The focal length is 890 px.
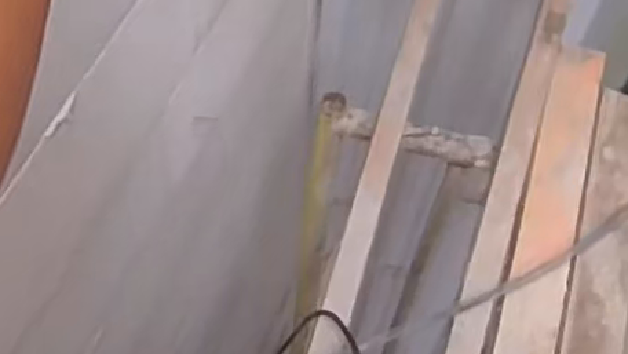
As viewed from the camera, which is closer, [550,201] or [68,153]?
[68,153]

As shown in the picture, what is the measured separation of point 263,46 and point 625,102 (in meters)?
0.562

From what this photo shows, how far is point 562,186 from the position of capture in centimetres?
114.5

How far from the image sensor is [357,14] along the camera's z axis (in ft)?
5.617

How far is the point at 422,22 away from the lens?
1.307 meters

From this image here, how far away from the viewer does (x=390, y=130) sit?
1.182 m

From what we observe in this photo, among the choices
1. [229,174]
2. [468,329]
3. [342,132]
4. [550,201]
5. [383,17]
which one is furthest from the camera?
[383,17]

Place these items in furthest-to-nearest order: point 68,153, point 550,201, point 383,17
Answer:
point 383,17
point 550,201
point 68,153

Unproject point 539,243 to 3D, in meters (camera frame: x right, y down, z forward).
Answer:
(0.276, 0.081, 1.099)

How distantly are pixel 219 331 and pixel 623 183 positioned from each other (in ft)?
3.284

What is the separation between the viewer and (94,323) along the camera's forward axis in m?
1.108

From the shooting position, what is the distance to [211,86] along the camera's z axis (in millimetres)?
1241

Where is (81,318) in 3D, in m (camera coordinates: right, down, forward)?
(-0.280, 0.171, 1.066)

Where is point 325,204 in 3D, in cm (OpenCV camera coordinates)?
(1.9, 4.5, 143.7)

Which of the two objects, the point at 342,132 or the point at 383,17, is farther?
the point at 383,17

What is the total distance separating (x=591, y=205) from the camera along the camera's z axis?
3.712 ft

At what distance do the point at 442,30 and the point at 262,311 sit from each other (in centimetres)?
73.3

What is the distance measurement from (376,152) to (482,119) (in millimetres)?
596

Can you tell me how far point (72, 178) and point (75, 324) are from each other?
0.234 m

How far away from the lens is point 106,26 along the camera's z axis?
0.859 meters

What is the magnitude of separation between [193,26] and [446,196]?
499 millimetres

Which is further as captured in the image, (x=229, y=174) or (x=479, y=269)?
(x=229, y=174)

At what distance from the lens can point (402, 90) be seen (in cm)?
121.3
